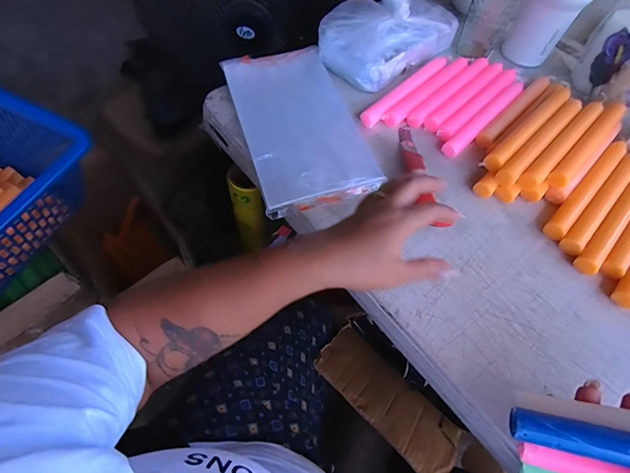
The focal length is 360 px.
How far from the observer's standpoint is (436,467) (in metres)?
0.494

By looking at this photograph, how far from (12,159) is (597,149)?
3.233 ft

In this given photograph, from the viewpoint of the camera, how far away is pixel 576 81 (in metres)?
0.593

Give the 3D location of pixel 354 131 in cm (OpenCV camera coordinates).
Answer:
(5.6, -14.7, 50.7)

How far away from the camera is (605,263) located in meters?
0.402

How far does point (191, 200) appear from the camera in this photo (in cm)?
133.4

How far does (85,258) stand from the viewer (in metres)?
1.119

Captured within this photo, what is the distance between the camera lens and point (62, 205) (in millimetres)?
657

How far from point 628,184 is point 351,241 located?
418 millimetres

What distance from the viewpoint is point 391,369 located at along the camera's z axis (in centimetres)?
61.3

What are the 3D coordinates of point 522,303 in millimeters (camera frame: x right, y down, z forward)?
(224, 72, 388)

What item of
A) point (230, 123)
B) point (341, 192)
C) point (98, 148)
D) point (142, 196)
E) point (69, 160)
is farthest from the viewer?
point (142, 196)

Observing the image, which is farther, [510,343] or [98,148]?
[98,148]

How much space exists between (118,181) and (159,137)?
23.9cm

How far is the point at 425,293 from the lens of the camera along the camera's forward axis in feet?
1.273

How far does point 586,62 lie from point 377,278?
1.843ft

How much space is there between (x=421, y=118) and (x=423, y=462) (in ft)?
1.562

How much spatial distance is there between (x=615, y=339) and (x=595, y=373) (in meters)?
0.050

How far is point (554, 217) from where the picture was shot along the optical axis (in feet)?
1.421

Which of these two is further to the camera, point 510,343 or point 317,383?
point 317,383

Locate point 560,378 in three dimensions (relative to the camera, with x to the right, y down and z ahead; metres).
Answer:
(0.237, 0.138, 0.348)

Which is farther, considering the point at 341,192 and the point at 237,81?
the point at 237,81

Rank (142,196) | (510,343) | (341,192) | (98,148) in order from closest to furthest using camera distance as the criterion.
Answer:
(510,343)
(341,192)
(98,148)
(142,196)
